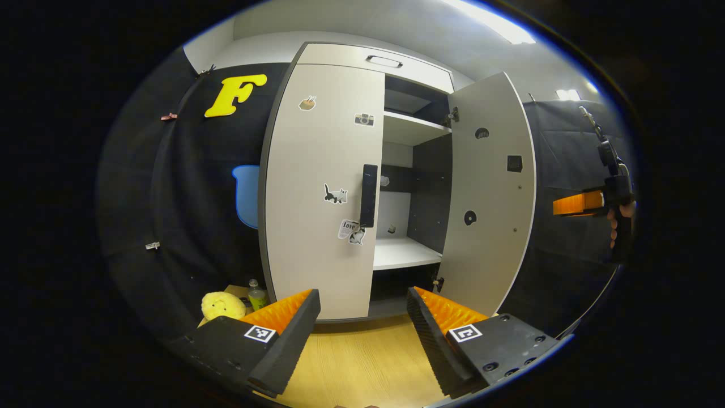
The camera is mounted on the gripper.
I want to know how far the surface at (x=326, y=202) is from the camera. Use cm. The depth is 39.1 centimeters.
I want to know how far the surface at (x=462, y=164) is from the camera. Use cm. The depth is 43.8 centimeters.
I want to know how far the surface at (x=393, y=215) is from the camera. Use cm. The depth is 76.1 centimeters.
I want to know how far the surface at (x=457, y=97) is from the camera. Use cm. The depth is 40.8 centimeters.
I want to know how far the surface at (x=417, y=129) is from the camera. Use cm. The depth is 51.2 centimeters.
I want to know how far the surface at (x=391, y=310) is from the camera. Use cm. The depth is 47.8 centimeters.
How far apart are the surface at (x=393, y=215) and the surface at (x=417, y=129) in real space, point to point, in cm? That's roughly 41.0 centimeters.
